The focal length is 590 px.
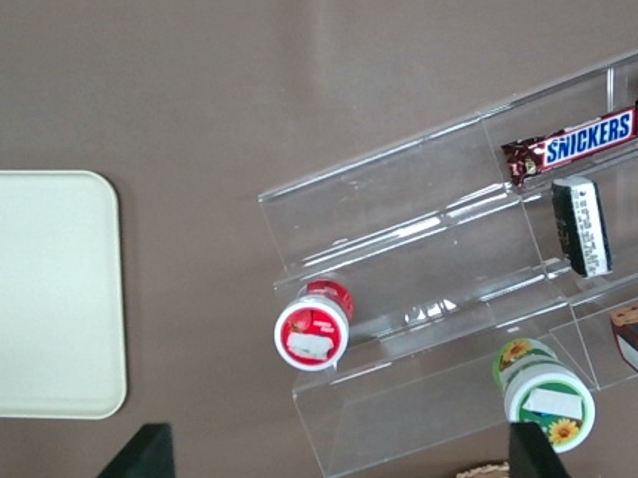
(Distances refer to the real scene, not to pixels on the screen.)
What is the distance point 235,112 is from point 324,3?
0.441 feet

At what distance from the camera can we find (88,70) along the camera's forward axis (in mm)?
603

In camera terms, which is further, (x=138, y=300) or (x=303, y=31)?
(x=138, y=300)

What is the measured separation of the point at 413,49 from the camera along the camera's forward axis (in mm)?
551

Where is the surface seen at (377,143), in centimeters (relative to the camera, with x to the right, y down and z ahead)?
(5.7, -9.3, 56.6)

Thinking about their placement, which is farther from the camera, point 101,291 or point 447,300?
point 101,291

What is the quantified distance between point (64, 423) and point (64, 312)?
120mm

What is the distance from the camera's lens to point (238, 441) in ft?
2.080

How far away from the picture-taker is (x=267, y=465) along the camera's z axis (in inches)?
24.95

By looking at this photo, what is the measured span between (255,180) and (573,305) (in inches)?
12.52

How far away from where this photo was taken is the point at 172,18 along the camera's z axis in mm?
582

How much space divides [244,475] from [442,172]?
1.239 feet

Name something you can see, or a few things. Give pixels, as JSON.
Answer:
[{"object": "clear acrylic display steps", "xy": [405, 319]}]

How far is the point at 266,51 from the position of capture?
22.55 inches

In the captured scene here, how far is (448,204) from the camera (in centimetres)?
56.5

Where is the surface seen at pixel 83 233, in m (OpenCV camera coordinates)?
(-0.234, -0.006, 0.625)

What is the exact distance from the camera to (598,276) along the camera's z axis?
439mm

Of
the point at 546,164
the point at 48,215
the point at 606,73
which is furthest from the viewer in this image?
the point at 48,215
